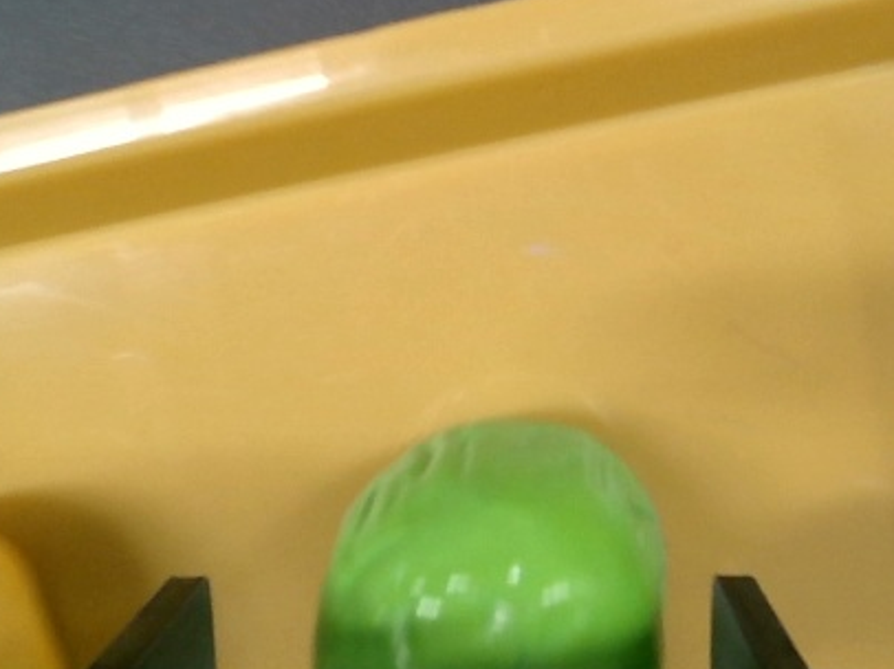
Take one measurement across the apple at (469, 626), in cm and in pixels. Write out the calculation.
True size ≈ 6.0 cm
Opposite edges: (315, 626), (661, 626)
Apparent size = 661 - 315 = 346 px
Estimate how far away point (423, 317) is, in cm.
19.7
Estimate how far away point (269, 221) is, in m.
0.197
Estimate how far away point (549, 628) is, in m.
0.135
